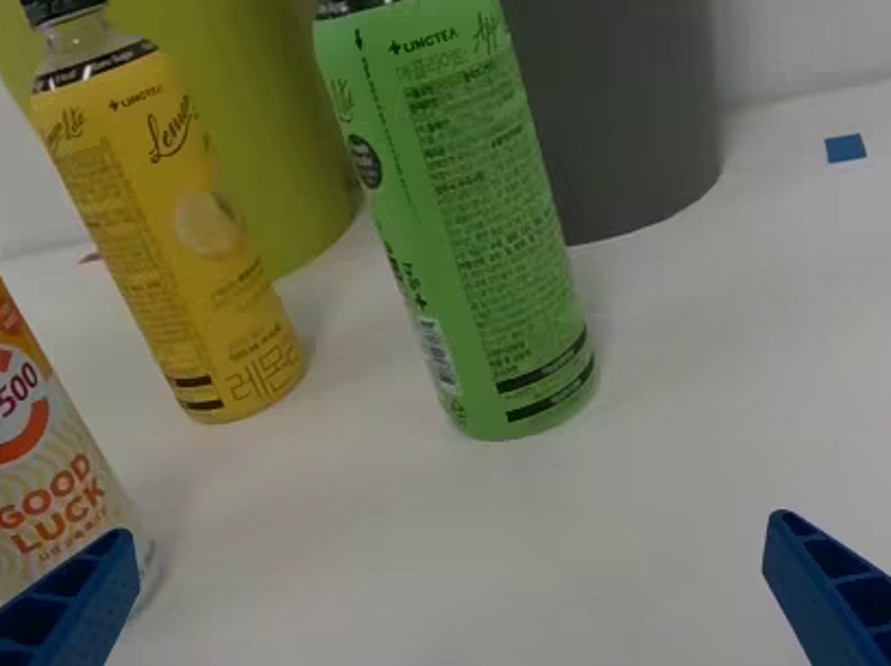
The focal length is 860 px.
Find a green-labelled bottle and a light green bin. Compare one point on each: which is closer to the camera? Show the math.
Green-labelled bottle: pixel (456, 175), depth ≈ 27.4 cm
Light green bin: pixel (227, 68), depth ≈ 48.3 cm
Depths: 27.4 < 48.3
Closer to the camera: green-labelled bottle
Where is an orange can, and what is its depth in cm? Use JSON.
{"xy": [9, 438], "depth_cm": 25.6}
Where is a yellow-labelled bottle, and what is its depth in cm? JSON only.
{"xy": [162, 220], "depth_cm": 35.2}
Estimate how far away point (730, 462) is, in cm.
27.6
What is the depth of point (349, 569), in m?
0.28
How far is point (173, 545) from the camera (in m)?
0.33
